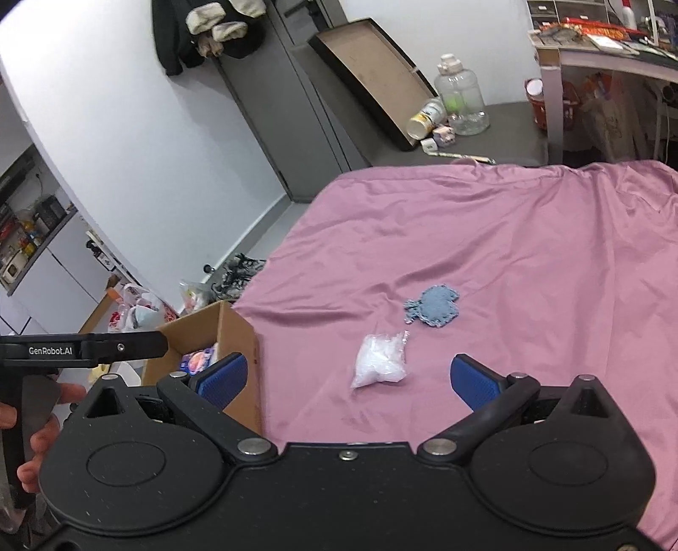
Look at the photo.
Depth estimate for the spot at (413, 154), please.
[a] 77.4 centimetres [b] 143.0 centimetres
a
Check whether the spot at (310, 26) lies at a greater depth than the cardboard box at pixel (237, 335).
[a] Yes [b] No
a
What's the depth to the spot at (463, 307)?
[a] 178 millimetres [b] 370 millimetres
b
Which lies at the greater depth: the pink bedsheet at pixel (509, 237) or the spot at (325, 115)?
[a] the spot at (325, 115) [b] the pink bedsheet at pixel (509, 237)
a
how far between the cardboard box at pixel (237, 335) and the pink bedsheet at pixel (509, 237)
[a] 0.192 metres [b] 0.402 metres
b
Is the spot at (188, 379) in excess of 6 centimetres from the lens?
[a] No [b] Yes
b
